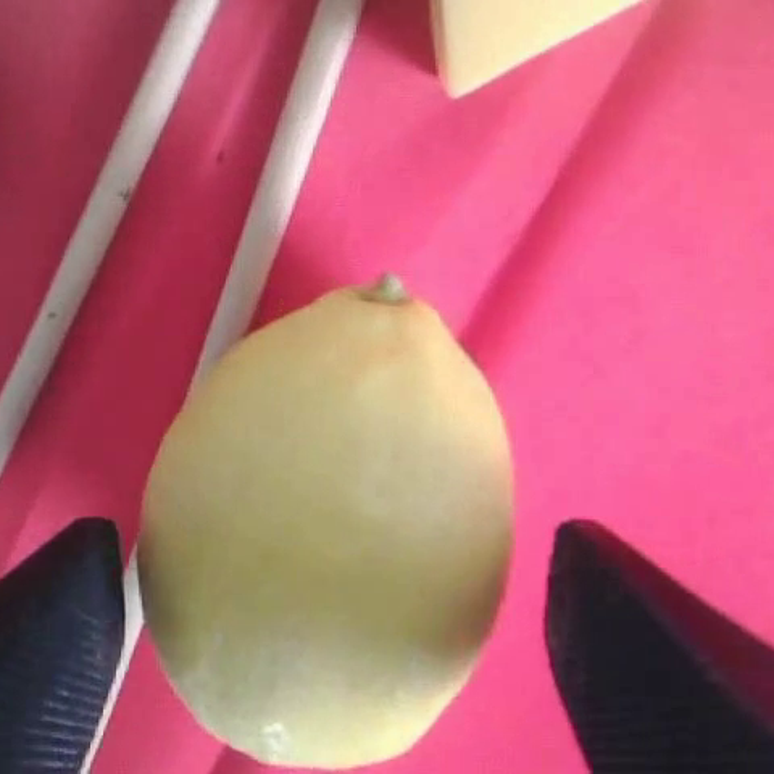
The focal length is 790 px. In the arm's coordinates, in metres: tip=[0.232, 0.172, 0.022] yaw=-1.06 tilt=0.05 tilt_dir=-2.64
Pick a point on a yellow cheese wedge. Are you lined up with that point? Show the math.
Yellow cheese wedge: pixel (484, 36)
Where the gripper would land: (342, 578)
Error right in the image ≈ 0.016 m
Error up in the image ≈ 0.076 m
Image right, in the arm's axes = (cos(yaw), sin(yaw)) = (cos(-1.06), sin(-1.06)) = (0.489, -0.872)
Image up, in the arm's axes = (-sin(yaw), cos(yaw)) = (0.872, 0.489)
Move = error right · image right + error up · image up = 0.016 · (0.489, -0.872) + 0.076 · (0.872, 0.489) = (0.074, 0.023) m
Target = tip + move = (0.232, 0.172) + (0.074, 0.023) = (0.306, 0.195) m
Length of the move = √(0.074² + 0.023²) = 0.077 m
Lined up (within 0.02 m)? 0.077 ≥ 0.02, so no
